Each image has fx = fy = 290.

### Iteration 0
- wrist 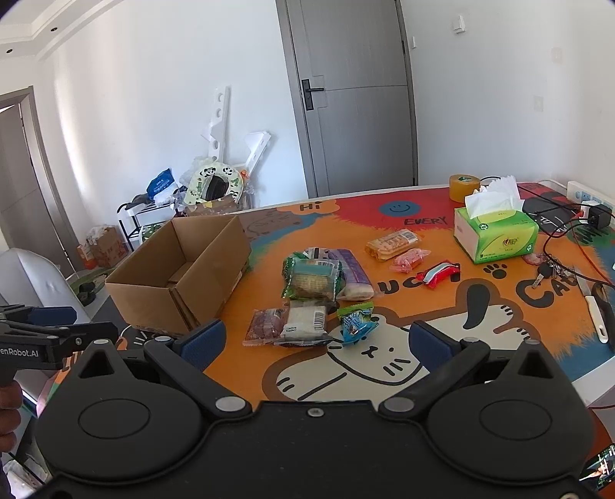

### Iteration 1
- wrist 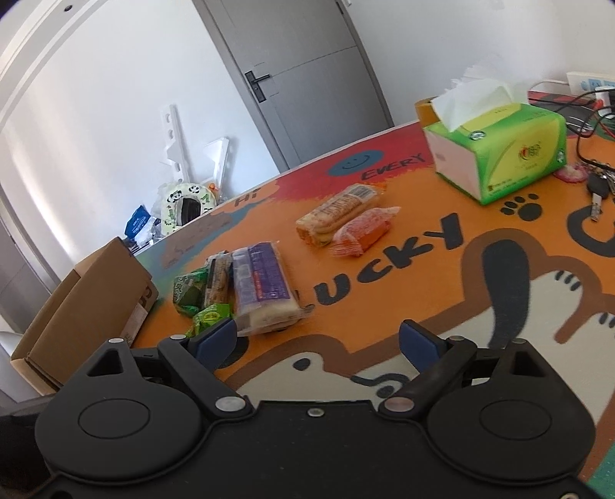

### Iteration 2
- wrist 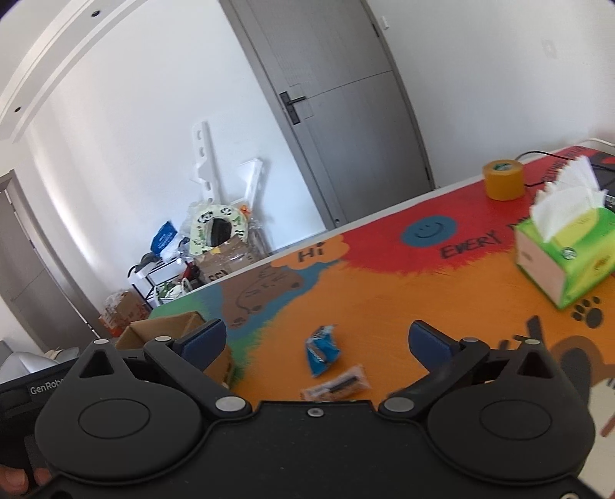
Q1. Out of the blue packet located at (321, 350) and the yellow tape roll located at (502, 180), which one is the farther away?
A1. the yellow tape roll

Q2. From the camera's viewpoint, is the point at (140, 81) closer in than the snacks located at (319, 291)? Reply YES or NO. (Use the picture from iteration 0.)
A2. NO

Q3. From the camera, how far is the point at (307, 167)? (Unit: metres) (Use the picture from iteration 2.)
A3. around 1.871 metres

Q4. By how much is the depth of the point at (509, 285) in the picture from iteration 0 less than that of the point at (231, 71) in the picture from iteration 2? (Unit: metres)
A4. 1.172 metres

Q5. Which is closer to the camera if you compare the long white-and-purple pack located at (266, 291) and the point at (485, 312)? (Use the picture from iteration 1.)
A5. the point at (485, 312)

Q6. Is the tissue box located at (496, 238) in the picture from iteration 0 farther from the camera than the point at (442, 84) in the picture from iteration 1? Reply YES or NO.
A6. NO

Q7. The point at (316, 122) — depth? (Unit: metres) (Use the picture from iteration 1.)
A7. around 1.789 metres

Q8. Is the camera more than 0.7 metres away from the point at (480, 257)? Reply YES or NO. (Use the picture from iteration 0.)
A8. NO

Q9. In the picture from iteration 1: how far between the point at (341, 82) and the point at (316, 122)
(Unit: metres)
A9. around 0.329 metres

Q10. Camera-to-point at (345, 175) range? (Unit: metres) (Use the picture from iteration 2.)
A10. around 1.909 metres

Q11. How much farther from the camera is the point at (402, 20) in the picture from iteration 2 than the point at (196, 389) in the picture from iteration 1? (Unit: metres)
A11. 1.023 metres

